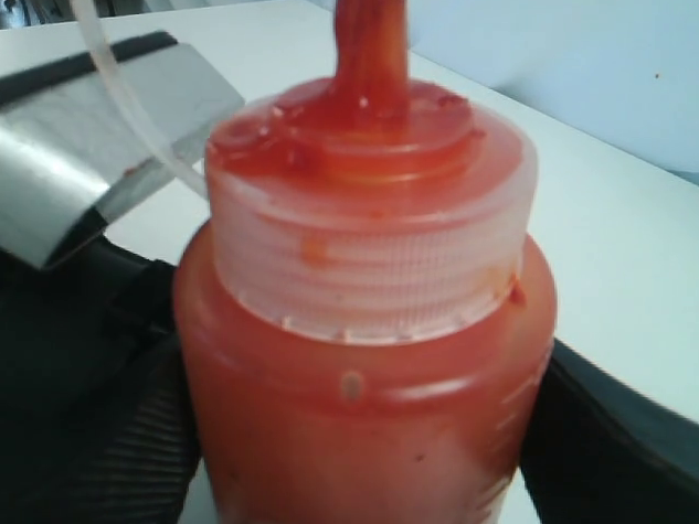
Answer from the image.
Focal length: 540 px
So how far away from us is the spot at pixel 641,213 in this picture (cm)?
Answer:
39.1
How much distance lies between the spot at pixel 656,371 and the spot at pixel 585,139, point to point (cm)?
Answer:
26.3
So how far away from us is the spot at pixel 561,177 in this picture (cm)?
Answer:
42.4
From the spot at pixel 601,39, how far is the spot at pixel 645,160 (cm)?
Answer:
11.4
